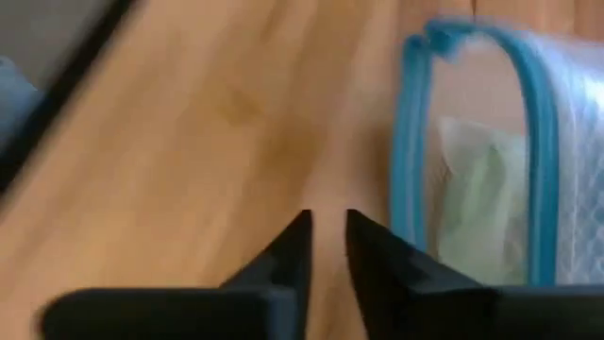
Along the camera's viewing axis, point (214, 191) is 0.141 m out.
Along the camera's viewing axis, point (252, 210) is 0.139 m out.
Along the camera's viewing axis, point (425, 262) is 0.067 m out.
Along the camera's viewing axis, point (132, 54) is 0.161 m out.
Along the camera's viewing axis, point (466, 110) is 0.161 m out.
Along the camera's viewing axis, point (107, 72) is 0.157 m out.
